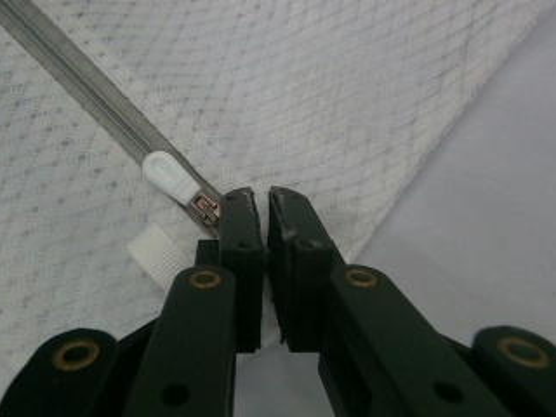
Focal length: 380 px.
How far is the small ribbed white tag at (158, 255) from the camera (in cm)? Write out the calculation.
Physical size ≈ 1.1 cm
Edges: (145, 269), (173, 241)
Size in the image = sqrt((173 - 145)^2 + (269 - 241)^2) = 40 px
Distance = focal length * physical size / size in the image = 380 * 1.1 / 40 = 10.5 cm
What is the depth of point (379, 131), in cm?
12.2
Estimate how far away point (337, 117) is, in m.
0.125
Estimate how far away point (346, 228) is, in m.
0.098
